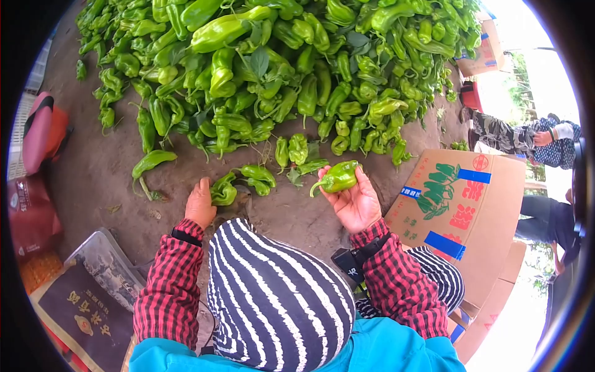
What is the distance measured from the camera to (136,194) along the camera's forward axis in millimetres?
371

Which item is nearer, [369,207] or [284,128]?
[369,207]

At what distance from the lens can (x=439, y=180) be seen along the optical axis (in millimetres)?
569

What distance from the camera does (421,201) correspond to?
592 millimetres

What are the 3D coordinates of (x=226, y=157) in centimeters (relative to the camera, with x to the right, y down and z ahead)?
(-19.3, -8.2, 49.1)

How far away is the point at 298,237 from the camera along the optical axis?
0.588 metres

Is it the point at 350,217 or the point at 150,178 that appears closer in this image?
the point at 350,217

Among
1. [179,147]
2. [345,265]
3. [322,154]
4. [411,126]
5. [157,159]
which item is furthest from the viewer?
[411,126]

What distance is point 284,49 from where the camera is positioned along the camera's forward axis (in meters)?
0.384

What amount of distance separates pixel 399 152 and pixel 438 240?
13.47 inches

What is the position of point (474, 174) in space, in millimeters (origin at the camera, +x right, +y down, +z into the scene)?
(613, -44, 444)

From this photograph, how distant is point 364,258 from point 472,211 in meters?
0.441

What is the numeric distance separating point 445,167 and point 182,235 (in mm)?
864

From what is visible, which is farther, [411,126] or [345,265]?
[411,126]

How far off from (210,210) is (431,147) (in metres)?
0.979

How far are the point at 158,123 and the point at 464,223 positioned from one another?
86.4 centimetres

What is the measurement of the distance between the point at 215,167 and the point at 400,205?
66.2 centimetres

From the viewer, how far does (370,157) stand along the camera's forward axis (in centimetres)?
65.9

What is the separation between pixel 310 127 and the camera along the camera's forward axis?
0.554m

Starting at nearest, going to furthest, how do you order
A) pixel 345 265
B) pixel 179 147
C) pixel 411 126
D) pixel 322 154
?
1. pixel 345 265
2. pixel 179 147
3. pixel 322 154
4. pixel 411 126

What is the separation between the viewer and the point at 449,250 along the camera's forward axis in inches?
15.85

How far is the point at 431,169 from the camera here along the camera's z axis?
2.086ft

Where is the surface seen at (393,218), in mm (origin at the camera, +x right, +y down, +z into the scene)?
(362, 117, 648)
